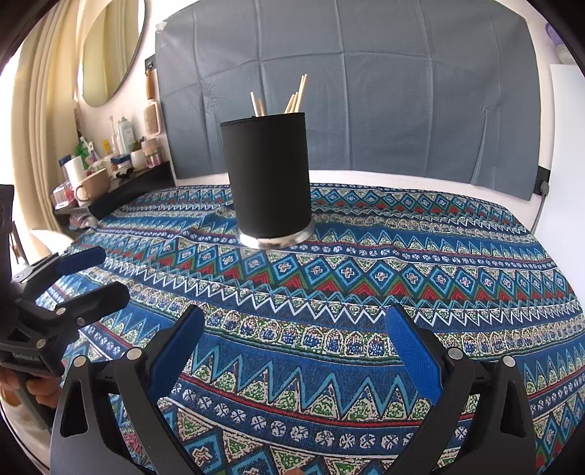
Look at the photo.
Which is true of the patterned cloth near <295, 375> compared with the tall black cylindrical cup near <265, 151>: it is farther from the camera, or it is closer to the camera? closer
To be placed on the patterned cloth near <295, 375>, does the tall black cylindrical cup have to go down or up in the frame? down
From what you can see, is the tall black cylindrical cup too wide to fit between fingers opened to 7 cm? yes
